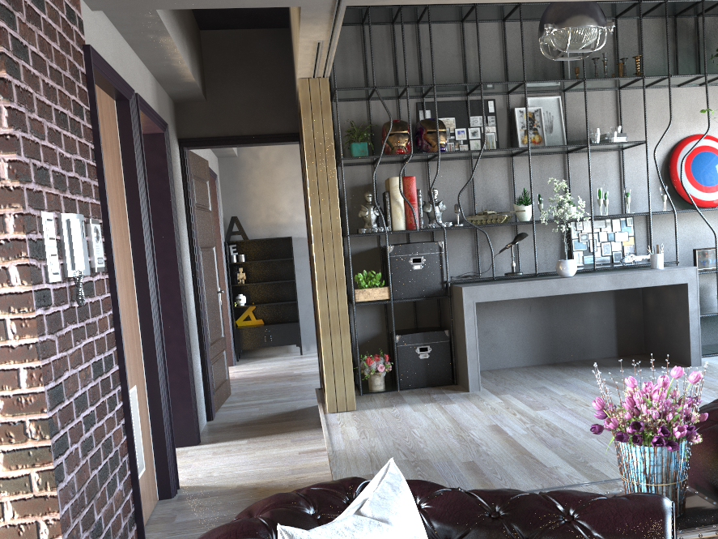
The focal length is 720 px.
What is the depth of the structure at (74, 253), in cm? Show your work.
Edge pixels: (70, 213), (81, 305)
Physical size ~ 38.3 cm
Size in pixels = sqrt((81 - 70)**2 + (305 - 213)**2) = 93 px
Distance = focal length * physical size / size in pixels = 720 * 38.3 / 93 = 296.5 cm
